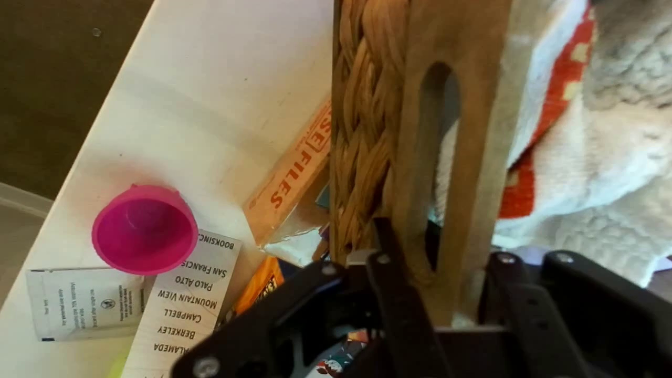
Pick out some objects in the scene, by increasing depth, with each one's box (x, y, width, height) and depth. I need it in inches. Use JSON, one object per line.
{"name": "pink plastic cup", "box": [92, 185, 106, 90], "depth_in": 10.5}
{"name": "white packet", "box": [26, 268, 119, 73], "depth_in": 10.8}
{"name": "white paper bookmark", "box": [121, 230, 121, 148], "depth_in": 10.9}

